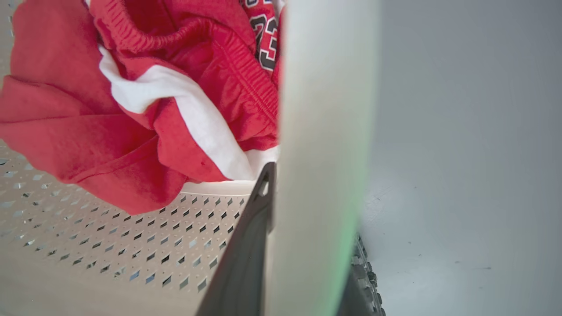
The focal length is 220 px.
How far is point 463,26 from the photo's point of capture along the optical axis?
35.8 centimetres

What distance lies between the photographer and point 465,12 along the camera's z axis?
354mm

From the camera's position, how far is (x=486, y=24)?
351 mm

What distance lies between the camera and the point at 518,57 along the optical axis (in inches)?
13.87

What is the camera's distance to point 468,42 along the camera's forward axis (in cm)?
36.2

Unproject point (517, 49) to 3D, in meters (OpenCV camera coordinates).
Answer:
(0.418, -0.185, 0.352)

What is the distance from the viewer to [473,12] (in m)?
0.352

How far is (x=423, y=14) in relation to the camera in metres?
0.367

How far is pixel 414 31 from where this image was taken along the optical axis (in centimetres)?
37.6

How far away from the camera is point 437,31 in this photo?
369 millimetres
